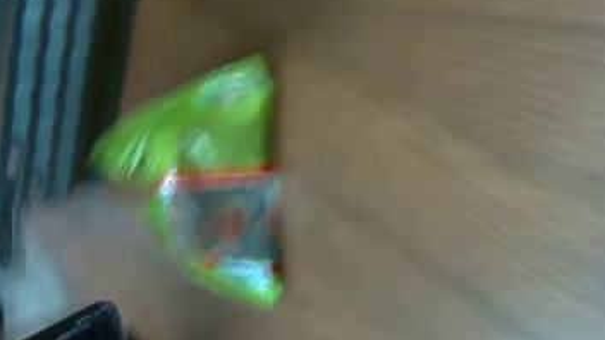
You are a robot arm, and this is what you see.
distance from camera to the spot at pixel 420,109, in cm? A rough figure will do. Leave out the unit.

33

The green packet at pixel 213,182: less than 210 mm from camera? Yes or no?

No

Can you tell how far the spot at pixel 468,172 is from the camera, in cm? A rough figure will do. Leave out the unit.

31

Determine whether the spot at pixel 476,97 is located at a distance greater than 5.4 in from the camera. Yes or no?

Yes

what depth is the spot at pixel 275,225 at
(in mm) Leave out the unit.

438

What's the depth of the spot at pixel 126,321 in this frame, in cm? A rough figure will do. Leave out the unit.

66

